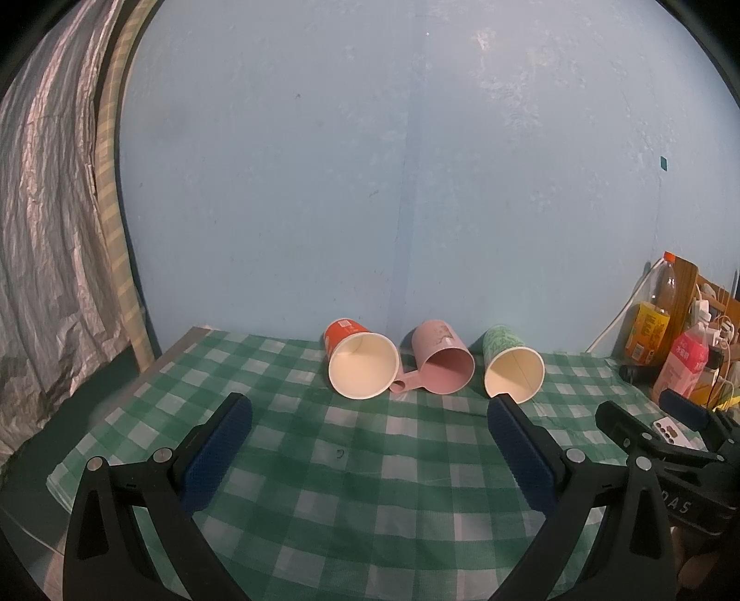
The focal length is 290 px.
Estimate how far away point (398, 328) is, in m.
0.452
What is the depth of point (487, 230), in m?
0.386
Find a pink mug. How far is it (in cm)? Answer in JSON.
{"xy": [445, 364], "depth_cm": 39.0}
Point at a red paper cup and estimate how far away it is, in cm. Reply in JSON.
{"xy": [363, 359], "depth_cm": 36.7}
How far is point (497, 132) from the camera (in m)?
0.324
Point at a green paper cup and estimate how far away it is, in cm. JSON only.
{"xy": [514, 368], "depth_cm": 38.1}
